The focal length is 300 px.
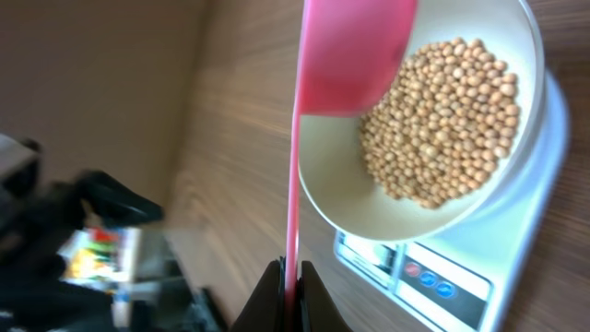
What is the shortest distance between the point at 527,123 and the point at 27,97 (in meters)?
0.933

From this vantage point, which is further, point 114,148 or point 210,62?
point 114,148

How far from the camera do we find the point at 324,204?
8.79 inches

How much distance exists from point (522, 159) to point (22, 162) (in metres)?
0.315

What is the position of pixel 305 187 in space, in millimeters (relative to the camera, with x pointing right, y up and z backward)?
(11, -17, -232)

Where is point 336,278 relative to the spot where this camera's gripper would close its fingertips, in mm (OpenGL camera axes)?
(51, -91, -238)

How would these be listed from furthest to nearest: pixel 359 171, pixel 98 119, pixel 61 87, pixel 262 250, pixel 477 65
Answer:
pixel 98 119 → pixel 61 87 → pixel 262 250 → pixel 359 171 → pixel 477 65

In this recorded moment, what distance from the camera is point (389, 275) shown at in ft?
0.858

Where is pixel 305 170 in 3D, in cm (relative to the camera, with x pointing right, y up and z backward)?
(1.1, -0.4, -24.2)

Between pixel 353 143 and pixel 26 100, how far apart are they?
817 millimetres

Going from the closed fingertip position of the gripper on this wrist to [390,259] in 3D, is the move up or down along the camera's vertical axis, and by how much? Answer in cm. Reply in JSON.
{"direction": "down", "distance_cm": 4.7}

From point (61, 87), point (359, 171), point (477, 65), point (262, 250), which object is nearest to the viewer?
point (477, 65)

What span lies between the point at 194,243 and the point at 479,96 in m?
0.670

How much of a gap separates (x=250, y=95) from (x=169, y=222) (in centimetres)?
56.6

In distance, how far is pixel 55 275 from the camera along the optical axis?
25.0cm

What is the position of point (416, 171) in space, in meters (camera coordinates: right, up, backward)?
(0.090, -0.005, -0.217)

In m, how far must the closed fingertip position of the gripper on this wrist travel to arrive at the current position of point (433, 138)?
0.160

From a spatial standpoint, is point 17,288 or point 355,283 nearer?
point 17,288

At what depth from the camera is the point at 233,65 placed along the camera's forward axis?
0.631 meters

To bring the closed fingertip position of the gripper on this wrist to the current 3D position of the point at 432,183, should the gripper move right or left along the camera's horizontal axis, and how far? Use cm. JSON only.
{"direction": "right", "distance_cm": 9.9}

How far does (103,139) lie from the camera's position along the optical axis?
0.805m

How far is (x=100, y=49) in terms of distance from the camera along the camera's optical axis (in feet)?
2.441

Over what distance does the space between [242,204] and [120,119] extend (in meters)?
0.512

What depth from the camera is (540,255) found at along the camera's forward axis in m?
0.192

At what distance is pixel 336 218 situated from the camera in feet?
0.689

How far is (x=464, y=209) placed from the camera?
178 millimetres

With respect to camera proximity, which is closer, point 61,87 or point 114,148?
point 61,87
